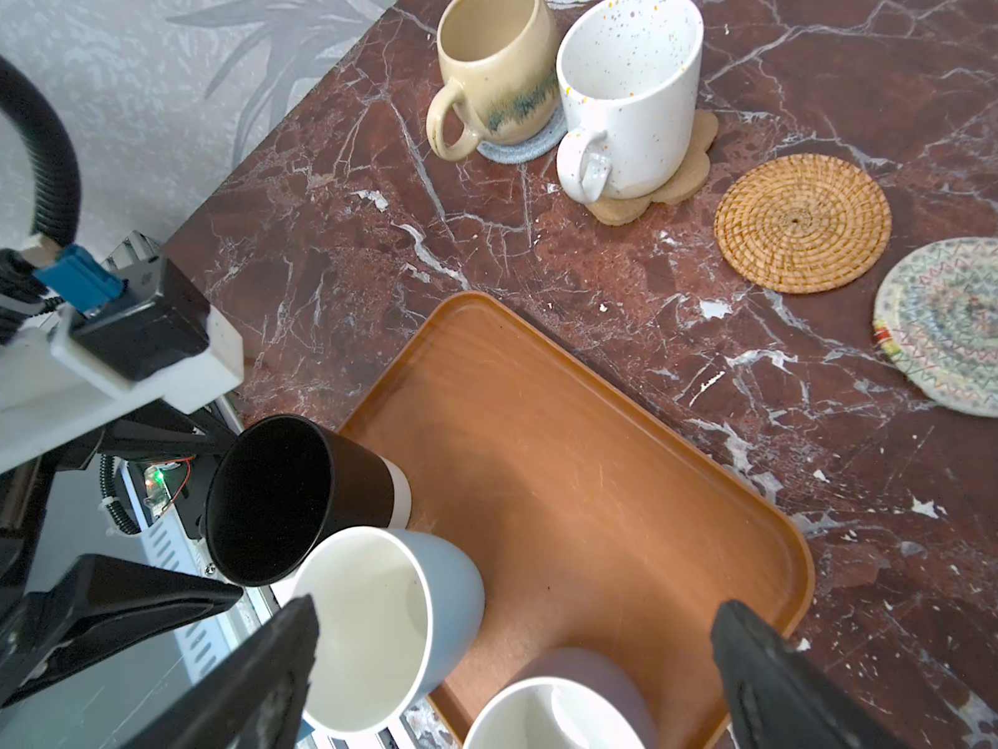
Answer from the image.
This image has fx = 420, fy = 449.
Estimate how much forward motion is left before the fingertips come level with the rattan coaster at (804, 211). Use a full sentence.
Looking down the gripper's axis, the fingertips are behind the rattan coaster at (804, 211) by 25.4 cm.

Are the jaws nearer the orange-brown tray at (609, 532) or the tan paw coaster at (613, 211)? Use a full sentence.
Between the tan paw coaster at (613, 211) and the orange-brown tray, the end-of-arm tool is nearest to the orange-brown tray.

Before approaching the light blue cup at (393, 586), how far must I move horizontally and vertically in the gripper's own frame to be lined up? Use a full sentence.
The in-plane displacement from the gripper axis to the light blue cup at (393, 586) amounts to 7.2 cm to the left and 15.0 cm down.

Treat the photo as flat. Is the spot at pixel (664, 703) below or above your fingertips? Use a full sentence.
The spot at pixel (664, 703) appears below the fingertips in the photo.

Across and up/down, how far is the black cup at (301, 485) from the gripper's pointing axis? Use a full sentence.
To line the gripper up with the black cup at (301, 485) in its own frame, it should move 14.2 cm to the left and 11.1 cm down.

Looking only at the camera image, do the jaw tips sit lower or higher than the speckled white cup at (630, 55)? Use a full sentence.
In the camera image, the jaw tips appear lower than the speckled white cup at (630, 55).

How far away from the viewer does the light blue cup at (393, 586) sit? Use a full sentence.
The photo places the light blue cup at (393, 586) at a depth of 27.6 cm.

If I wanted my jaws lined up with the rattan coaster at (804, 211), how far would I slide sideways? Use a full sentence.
To be in line with the rattan coaster at (804, 211), the fingertips should slide 21.5 cm to the right.

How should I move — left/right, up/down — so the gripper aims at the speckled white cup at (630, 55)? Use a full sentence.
You point straight at the speckled white cup at (630, 55) after moving 9.5 cm to the right and 14.5 cm up.

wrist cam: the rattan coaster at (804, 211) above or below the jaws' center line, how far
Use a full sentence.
The vertical component of the rattan coaster at (804, 211)'s offset from the gripper axis, in the wrist image, is 5.1 cm up.

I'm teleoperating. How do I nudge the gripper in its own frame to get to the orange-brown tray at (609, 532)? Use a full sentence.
Measured from the fingertips in the gripper's frame, the orange-brown tray at (609, 532) lies 6.8 cm to the right, 12.0 cm down and 14.1 cm forward.

